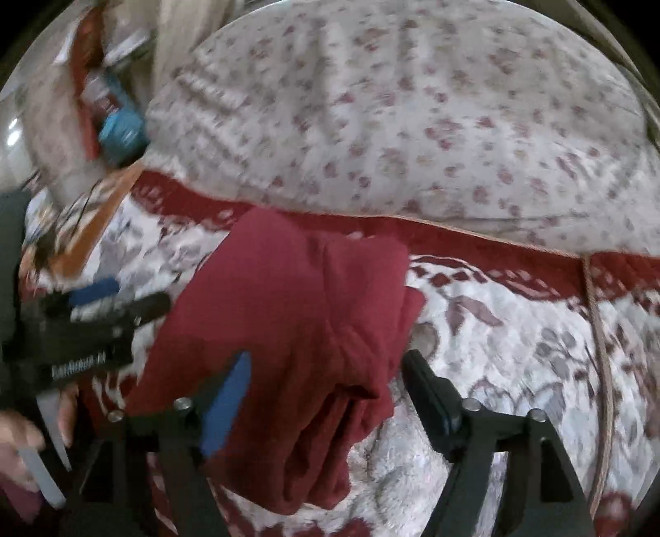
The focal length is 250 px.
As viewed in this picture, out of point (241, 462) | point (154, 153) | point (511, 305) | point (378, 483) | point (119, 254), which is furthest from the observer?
point (154, 153)

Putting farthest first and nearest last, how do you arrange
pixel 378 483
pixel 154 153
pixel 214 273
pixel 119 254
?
pixel 154 153 > pixel 119 254 > pixel 214 273 > pixel 378 483

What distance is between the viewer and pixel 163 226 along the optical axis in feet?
1.605

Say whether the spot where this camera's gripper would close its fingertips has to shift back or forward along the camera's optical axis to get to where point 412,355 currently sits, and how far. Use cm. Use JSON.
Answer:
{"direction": "back", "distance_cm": 2.6}

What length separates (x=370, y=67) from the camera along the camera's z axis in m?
0.335

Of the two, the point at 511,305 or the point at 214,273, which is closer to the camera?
the point at 214,273

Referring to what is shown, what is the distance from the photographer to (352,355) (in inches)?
5.65

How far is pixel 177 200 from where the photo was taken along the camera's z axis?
0.519m

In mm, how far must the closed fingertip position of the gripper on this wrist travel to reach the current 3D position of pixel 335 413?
50

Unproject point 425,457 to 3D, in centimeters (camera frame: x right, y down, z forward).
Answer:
(7.3, 12.7, 14.4)

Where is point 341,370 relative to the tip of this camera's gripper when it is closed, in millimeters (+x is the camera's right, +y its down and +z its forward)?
(8, 11, 5)

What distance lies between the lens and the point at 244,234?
252mm

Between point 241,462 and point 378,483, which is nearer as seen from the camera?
point 241,462

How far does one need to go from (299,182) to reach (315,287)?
0.331 meters

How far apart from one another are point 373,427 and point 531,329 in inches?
8.45

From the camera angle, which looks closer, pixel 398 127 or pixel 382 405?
pixel 382 405

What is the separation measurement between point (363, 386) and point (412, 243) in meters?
0.292

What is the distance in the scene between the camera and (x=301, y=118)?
0.420 metres

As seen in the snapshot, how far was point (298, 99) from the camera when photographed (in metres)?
0.412

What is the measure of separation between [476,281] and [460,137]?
0.251 metres

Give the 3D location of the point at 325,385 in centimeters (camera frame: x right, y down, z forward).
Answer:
(0.0, 5.5, 13.1)

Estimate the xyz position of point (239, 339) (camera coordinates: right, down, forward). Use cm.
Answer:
(-6.2, 4.0, 17.2)

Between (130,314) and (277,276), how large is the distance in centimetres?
12.1

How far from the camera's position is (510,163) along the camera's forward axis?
304 mm

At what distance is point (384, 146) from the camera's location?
377mm

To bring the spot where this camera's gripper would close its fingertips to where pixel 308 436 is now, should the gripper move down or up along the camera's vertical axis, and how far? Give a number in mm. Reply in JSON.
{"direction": "down", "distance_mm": 55}

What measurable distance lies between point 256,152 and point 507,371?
0.560 metres
